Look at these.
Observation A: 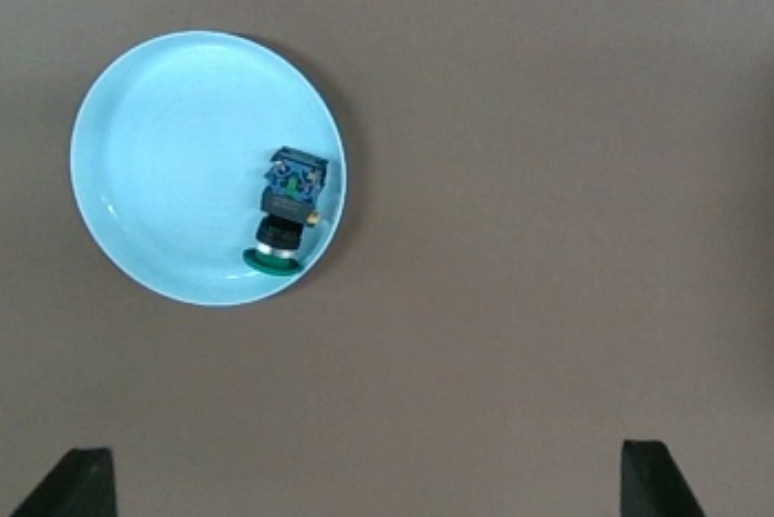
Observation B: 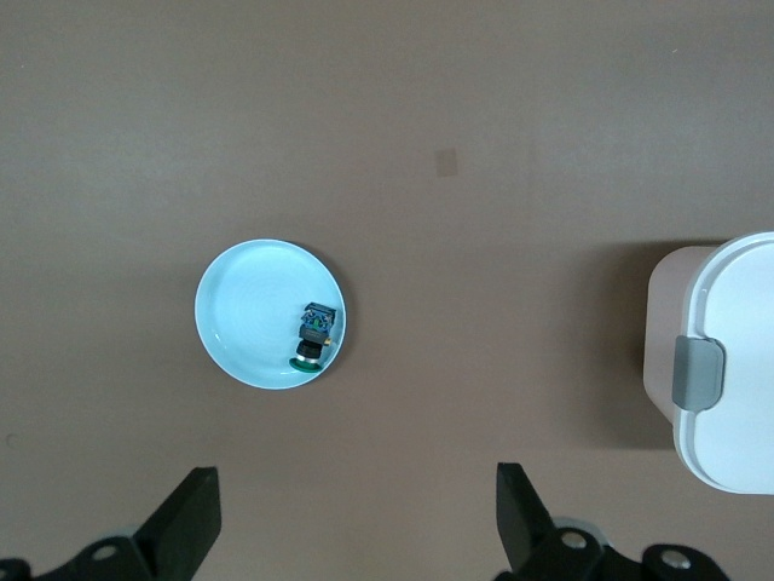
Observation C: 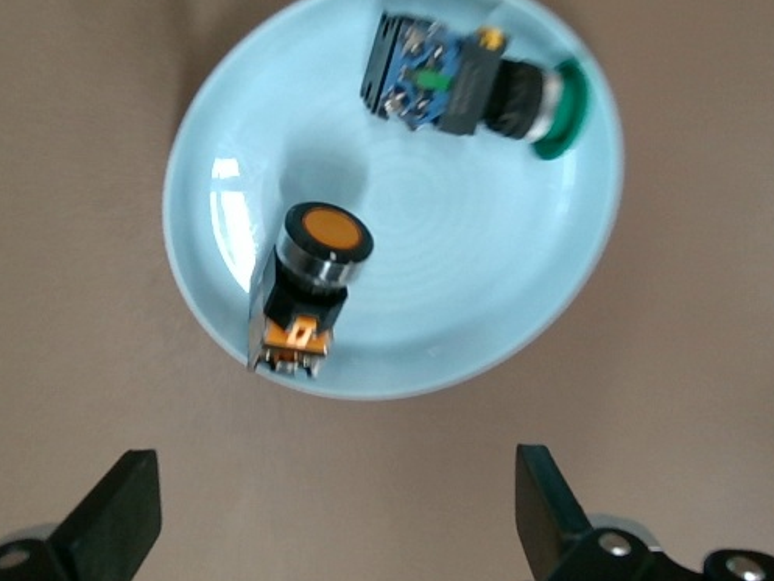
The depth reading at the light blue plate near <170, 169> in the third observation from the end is 58 centimetres.
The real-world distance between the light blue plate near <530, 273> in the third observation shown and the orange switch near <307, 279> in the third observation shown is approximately 12 centimetres.
